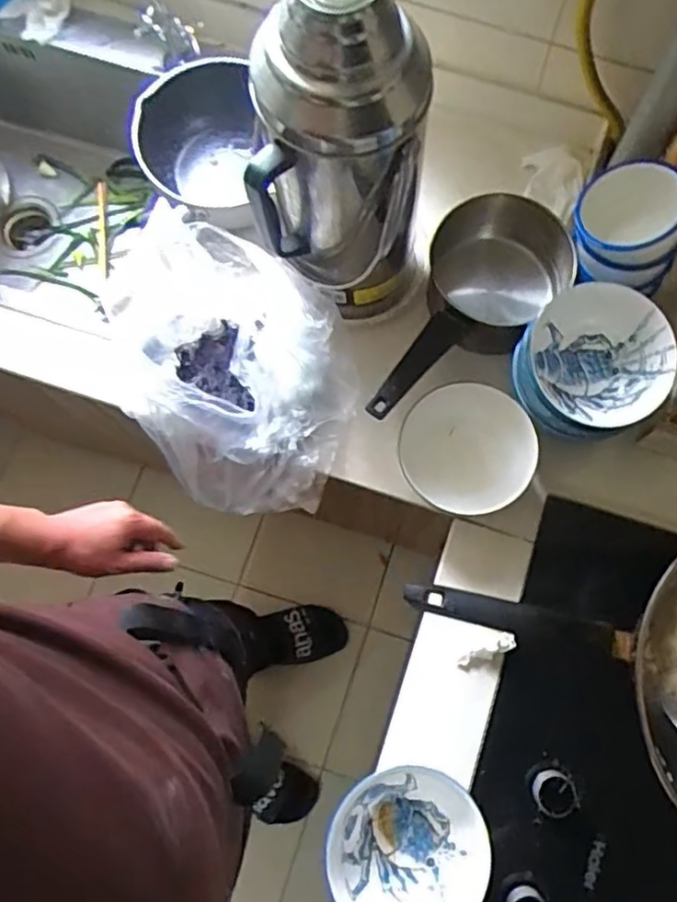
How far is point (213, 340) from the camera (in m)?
0.639
